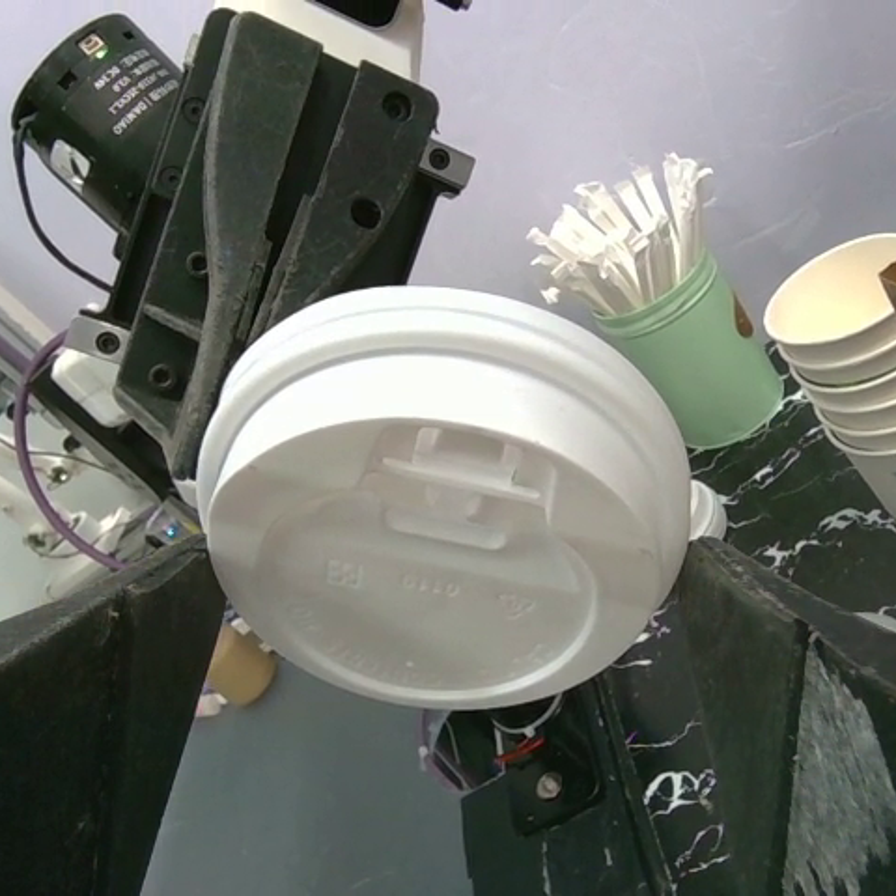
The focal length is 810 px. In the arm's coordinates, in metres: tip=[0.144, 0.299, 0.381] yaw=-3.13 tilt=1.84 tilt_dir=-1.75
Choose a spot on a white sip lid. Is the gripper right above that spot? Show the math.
White sip lid: pixel (445, 471)
Spot straight below the gripper: (445, 551)
Gap right in the image ≈ 0.017 m
Gap up in the image ≈ -0.017 m (measured in the arm's xy plane; from this camera angle, the point appears above the landing spot)
Image right, in the arm's axes = (cos(yaw), sin(yaw)) = (cos(-3.13), sin(-3.13)) = (-1.000, -0.012)
Image up, in the arm's axes = (-sin(yaw), cos(yaw)) = (0.012, -1.000)
Move = gap right * image right + gap up * image up = 0.017 * (-1.000, -0.012) + (-0.017) * (0.012, -1.000) = (-0.017, 0.017) m
Goal = tip + move = (0.144, 0.299) + (-0.017, 0.017) = (0.127, 0.316) m
Length of the move = sqrt((-0.017)^2 + 0.017^2) = 0.024 m
Lined up (within 0.02 m)? 0.024 >= 0.02, so no
